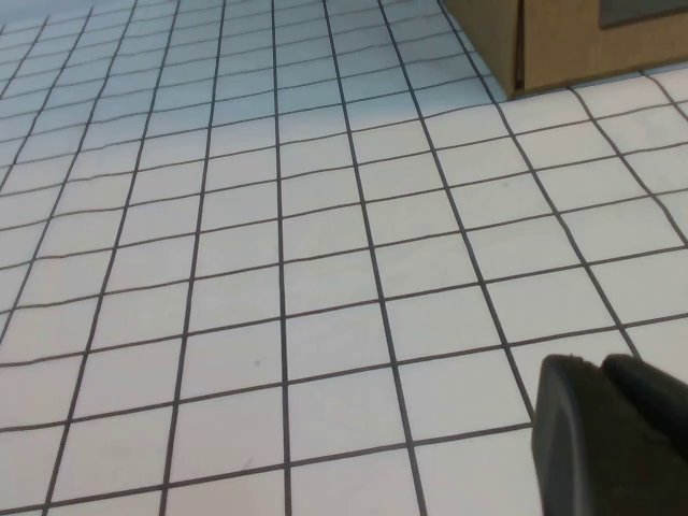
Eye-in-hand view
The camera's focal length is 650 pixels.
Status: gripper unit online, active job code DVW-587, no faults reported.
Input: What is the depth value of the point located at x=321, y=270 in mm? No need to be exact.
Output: 318
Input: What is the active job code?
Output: DVW-587
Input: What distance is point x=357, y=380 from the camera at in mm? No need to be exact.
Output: 266
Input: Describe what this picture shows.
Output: A white surface with a grid of dark lines fills most of the view, with part of a brown cardboard-like object at the top right and a dark gripper part at the bottom right.
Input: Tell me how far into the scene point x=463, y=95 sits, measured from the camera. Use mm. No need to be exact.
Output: 419
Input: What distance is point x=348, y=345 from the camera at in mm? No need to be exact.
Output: 280
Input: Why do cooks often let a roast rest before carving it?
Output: Resting helps the meat hold on to its juices when it is cut.
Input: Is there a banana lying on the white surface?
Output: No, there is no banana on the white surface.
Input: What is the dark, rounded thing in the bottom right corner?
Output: It looks like part of the gripper that the camera is mounted on.
